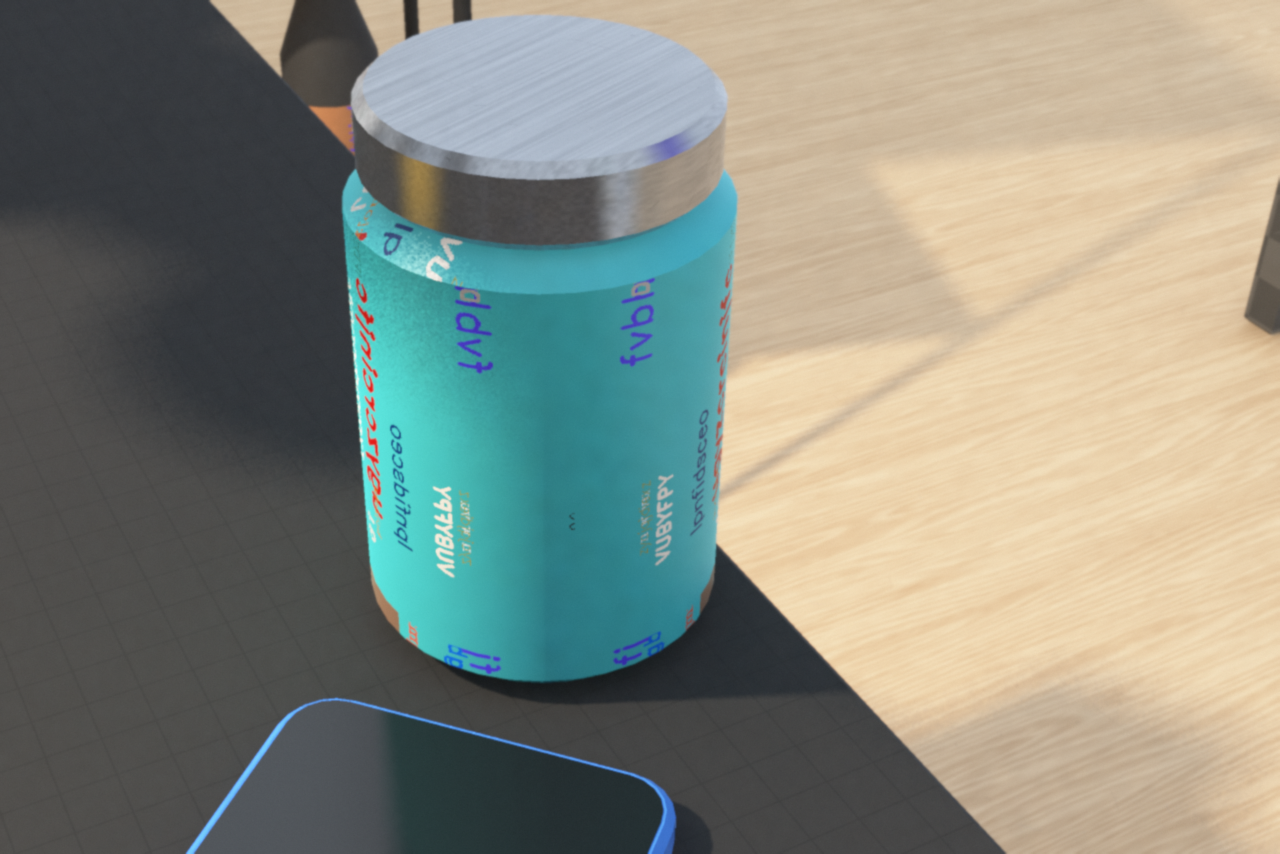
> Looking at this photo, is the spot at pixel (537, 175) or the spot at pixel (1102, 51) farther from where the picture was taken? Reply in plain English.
The spot at pixel (1102, 51) is more distant.
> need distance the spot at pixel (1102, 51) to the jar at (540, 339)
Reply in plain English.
Close to 81.4 inches.
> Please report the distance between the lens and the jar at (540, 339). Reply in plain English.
That's 10.9 inches.
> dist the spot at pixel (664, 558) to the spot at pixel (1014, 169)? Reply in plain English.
It comes to 66.8 inches.
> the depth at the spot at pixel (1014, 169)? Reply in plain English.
The camera is 76.1 inches from the spot at pixel (1014, 169).
